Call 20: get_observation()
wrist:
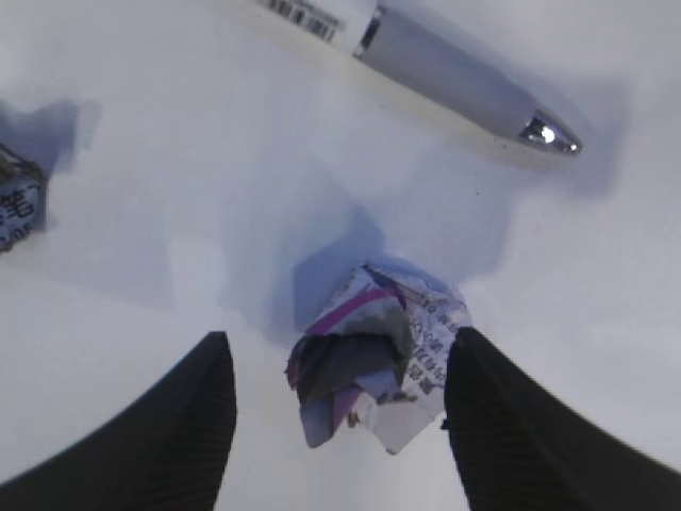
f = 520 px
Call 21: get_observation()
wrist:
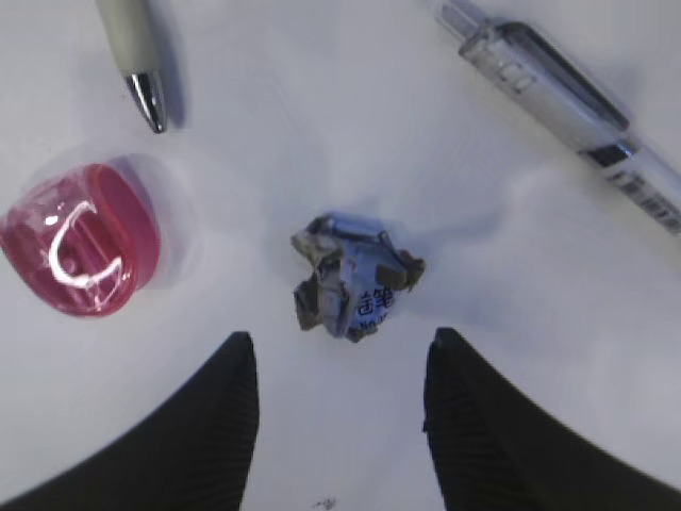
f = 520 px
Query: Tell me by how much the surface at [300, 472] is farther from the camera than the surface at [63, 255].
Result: ~4 centimetres
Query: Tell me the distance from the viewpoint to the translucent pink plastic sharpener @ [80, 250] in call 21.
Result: ~15 centimetres
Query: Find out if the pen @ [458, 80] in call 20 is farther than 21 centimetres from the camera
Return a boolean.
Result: False
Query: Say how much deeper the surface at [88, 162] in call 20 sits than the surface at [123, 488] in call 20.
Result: ~6 centimetres
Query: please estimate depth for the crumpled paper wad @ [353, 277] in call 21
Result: ~14 centimetres
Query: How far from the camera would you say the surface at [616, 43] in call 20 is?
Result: ~12 centimetres
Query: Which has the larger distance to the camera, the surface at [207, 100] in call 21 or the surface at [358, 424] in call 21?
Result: The surface at [358, 424] in call 21
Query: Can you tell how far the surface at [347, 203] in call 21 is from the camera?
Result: ~16 centimetres
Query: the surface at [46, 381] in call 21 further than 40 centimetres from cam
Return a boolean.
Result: False
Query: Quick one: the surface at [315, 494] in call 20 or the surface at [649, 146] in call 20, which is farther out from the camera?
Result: The surface at [315, 494] in call 20
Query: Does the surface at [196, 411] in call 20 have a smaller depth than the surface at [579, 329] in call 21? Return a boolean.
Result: True
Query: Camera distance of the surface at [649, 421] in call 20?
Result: ~16 centimetres
